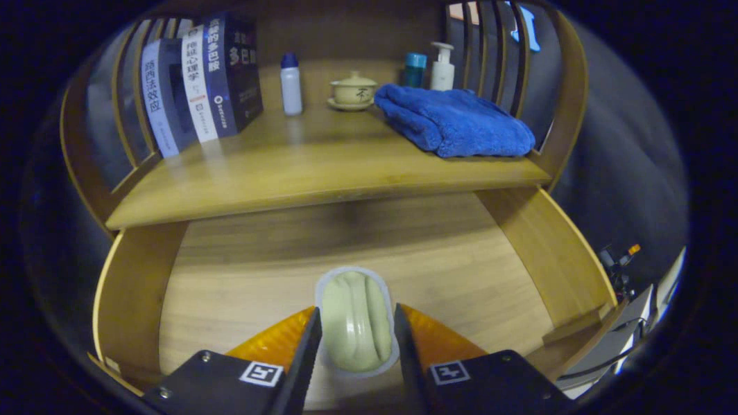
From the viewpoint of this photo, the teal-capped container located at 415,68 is 334 mm away.
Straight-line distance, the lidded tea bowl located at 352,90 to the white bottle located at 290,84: 99 mm.
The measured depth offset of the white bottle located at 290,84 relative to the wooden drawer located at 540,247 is 71 mm.
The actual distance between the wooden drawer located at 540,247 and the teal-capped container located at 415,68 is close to 386 mm.
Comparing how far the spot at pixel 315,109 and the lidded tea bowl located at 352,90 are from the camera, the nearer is the lidded tea bowl located at 352,90.
